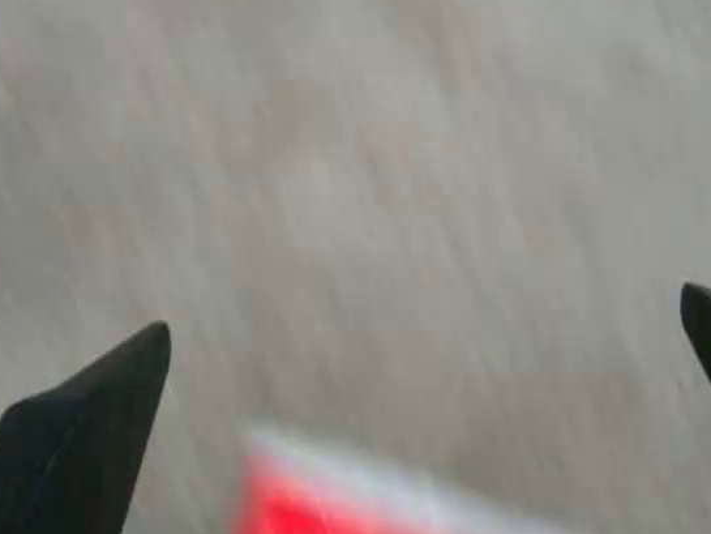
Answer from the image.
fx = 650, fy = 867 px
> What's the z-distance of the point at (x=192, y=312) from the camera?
0.192 m.
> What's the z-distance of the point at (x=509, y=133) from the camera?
0.261 m.
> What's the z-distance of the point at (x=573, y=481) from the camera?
0.181 m.
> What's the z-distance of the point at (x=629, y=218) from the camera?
0.245 m.
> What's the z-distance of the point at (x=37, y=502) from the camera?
0.081 m.
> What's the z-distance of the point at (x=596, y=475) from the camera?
0.183 m.
